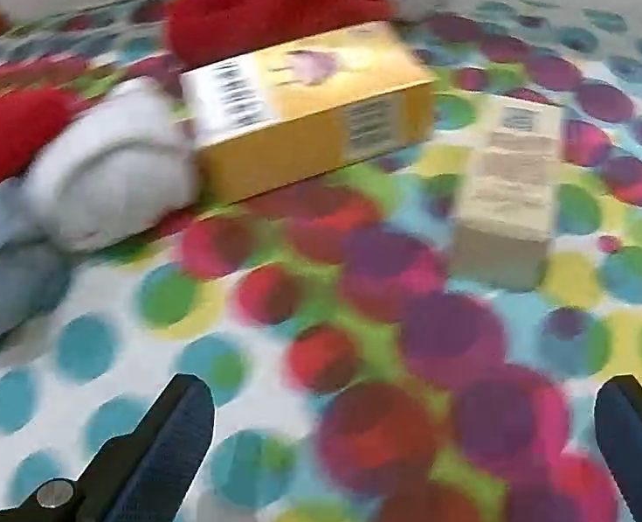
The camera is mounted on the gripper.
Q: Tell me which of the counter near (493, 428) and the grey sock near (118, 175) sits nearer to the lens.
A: the counter
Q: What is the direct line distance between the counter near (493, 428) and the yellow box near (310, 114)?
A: about 0.115 metres
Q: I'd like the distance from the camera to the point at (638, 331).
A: about 0.143 metres
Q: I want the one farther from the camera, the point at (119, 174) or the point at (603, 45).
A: the point at (603, 45)
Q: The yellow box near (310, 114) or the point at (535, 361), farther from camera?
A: the yellow box near (310, 114)
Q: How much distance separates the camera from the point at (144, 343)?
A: about 0.164 metres
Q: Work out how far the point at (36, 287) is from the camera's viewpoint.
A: about 0.164 metres
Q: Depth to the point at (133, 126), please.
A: about 0.162 metres
